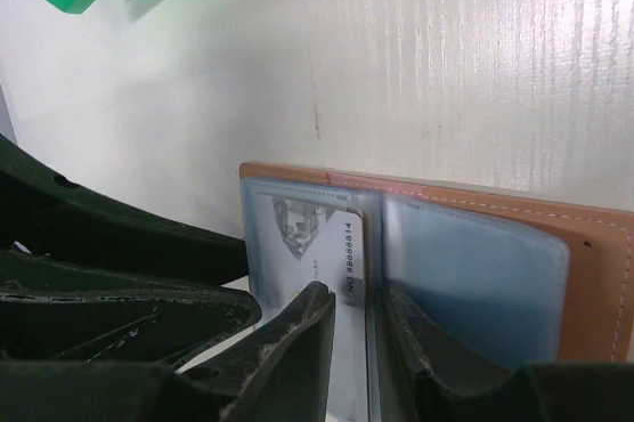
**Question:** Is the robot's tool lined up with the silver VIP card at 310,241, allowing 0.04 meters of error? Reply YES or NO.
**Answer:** YES

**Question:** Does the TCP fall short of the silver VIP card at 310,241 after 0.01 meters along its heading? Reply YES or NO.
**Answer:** YES

